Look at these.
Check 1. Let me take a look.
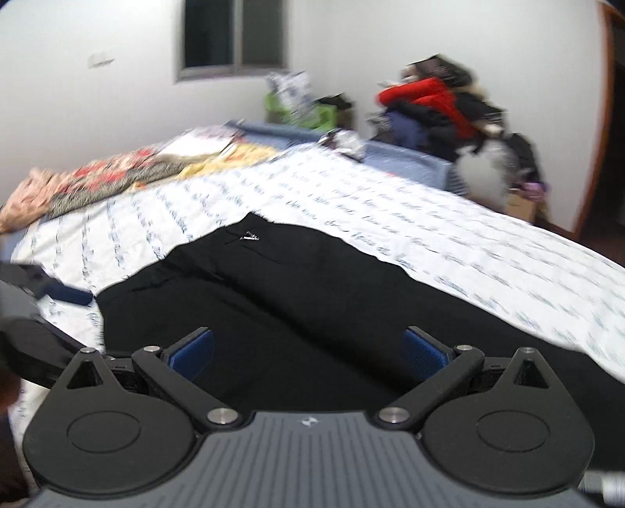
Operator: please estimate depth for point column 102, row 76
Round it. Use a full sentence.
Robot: Point column 102, row 76 has a depth from the camera of 1.4 meters.
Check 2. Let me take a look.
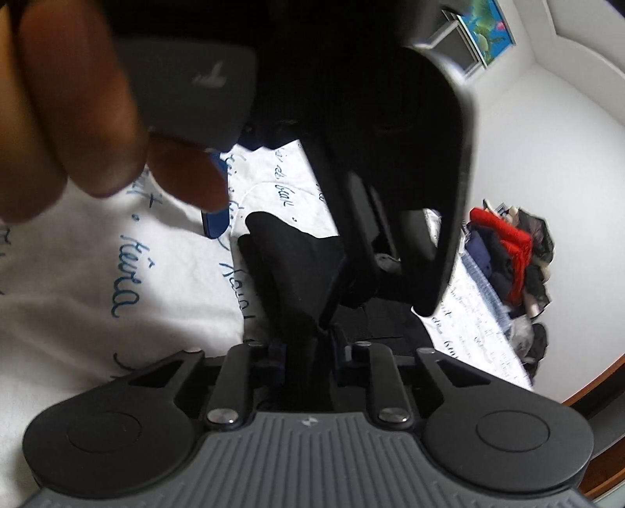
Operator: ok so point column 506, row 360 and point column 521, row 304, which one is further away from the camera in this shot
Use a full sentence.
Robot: Out of point column 506, row 360 and point column 521, row 304, the one further from the camera is point column 521, row 304.
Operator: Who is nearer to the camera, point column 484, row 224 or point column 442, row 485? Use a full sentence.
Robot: Looking at point column 484, row 224 and point column 442, row 485, what sits nearer the lens is point column 442, row 485.
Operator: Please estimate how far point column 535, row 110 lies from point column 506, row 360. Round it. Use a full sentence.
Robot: From point column 535, row 110 to point column 506, row 360 it is 3.1 meters.
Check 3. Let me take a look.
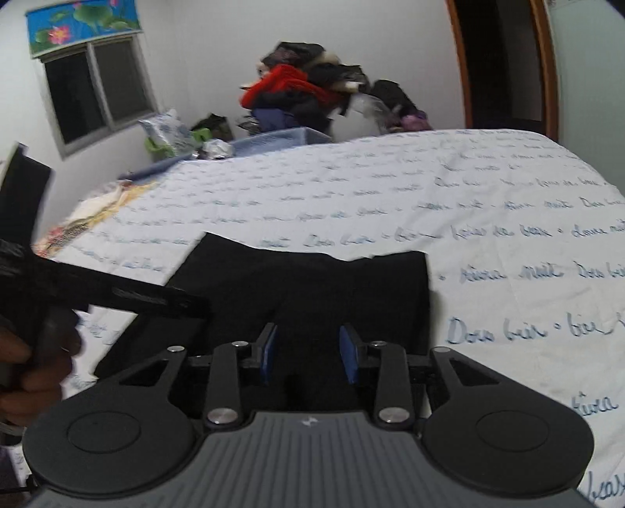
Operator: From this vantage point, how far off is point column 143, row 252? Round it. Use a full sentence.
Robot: Measured from the camera, point column 143, row 252 is 0.5 meters away.
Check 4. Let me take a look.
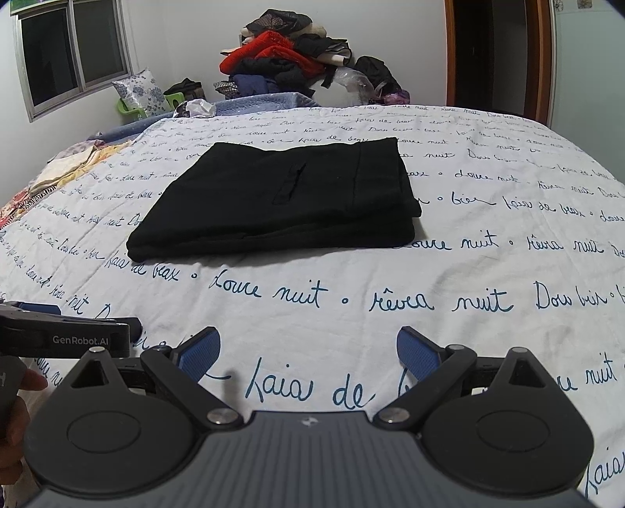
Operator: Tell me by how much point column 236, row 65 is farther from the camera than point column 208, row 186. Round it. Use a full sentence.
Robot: The depth offset of point column 236, row 65 relative to point column 208, row 186 is 1.4 meters.
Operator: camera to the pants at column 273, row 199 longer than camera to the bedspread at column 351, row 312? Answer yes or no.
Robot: yes
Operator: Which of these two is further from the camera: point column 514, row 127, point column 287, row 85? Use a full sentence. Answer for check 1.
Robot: Seen from the camera, of point column 514, row 127 and point column 287, row 85 the further one is point column 287, row 85.
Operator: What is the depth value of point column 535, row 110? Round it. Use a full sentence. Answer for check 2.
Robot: The camera's distance to point column 535, row 110 comes out to 2.1 meters.
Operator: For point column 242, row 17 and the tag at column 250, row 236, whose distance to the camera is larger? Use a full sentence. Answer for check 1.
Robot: From the camera's viewpoint, the farther of point column 242, row 17 and the tag at column 250, row 236 is point column 242, row 17.
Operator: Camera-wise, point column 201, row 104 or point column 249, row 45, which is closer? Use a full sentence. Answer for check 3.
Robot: Of point column 201, row 104 and point column 249, row 45, the lower depth value goes to point column 249, row 45.
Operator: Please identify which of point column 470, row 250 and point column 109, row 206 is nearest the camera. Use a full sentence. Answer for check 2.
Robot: Between point column 109, row 206 and point column 470, row 250, the nearer to the camera turns out to be point column 109, row 206.
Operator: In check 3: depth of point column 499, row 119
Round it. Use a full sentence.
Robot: The range from the camera to point column 499, row 119 is 2.6 meters.
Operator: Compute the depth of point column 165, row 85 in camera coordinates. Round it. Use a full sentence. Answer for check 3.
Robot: The camera is separated from point column 165, row 85 by 2.4 meters.
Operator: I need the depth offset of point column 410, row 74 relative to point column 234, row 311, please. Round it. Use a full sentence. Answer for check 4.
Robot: The range offset of point column 410, row 74 beyond point column 234, row 311 is 1.7 meters.
